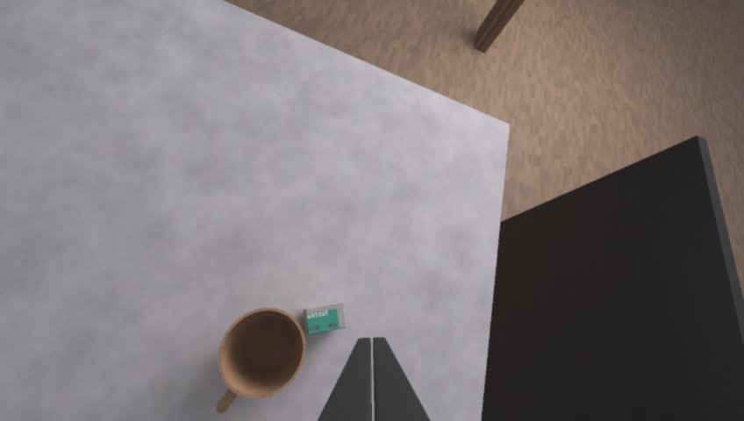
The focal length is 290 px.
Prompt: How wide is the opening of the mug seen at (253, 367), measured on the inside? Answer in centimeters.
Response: approx. 6.9 cm

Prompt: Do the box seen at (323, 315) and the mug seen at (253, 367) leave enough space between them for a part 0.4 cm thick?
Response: yep

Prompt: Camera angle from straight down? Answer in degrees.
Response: approx. 24°

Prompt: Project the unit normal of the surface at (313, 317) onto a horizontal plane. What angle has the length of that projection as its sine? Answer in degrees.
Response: approx. 0°

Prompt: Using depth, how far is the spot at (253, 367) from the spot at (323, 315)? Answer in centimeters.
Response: approx. 10.3 cm

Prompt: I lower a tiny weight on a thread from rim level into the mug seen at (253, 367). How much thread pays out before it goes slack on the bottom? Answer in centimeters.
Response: approx. 8.9 cm

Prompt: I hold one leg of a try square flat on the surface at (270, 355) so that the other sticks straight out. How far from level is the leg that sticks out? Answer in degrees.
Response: approx. 90°

